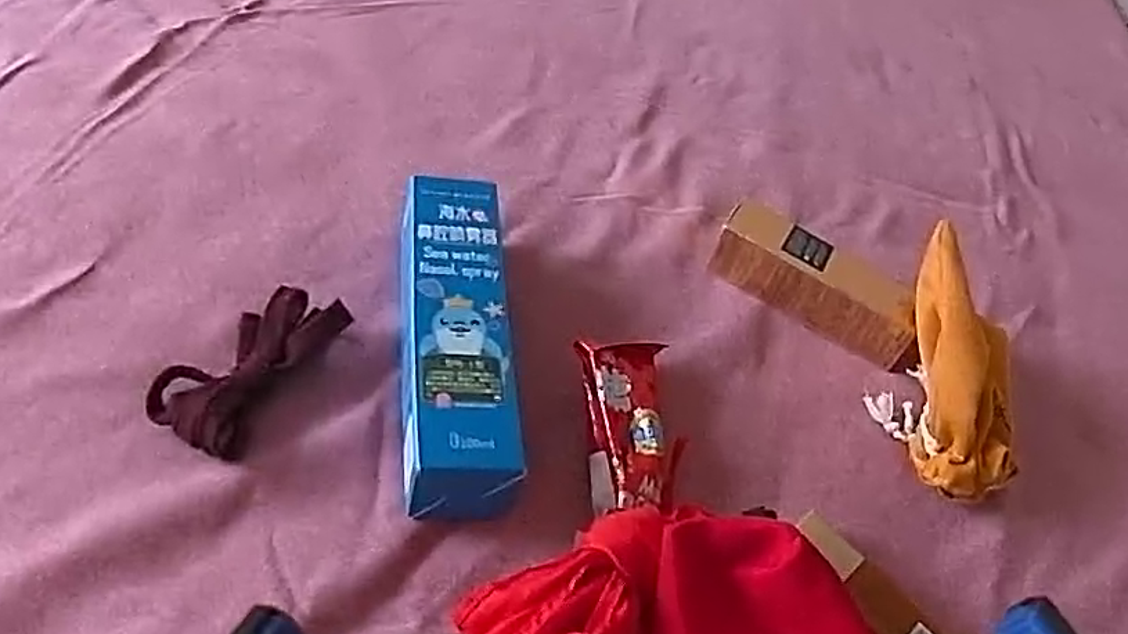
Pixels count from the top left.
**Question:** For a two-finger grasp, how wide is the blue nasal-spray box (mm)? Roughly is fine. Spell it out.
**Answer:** forty-nine millimetres

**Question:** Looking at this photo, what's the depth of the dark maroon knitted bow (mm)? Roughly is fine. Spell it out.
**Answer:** three hundred eighty-one millimetres

